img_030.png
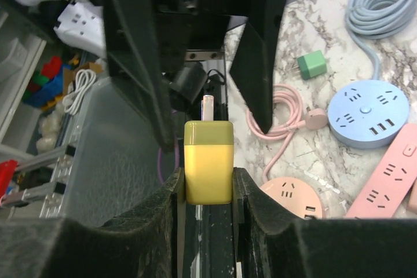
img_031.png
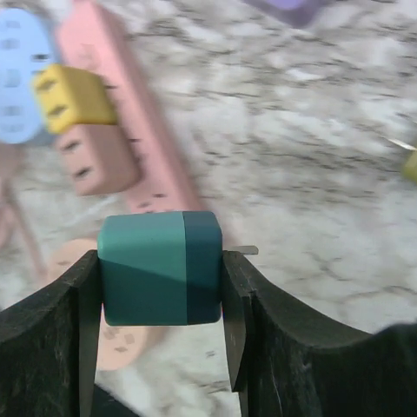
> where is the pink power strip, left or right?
left
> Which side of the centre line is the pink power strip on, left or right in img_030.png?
right
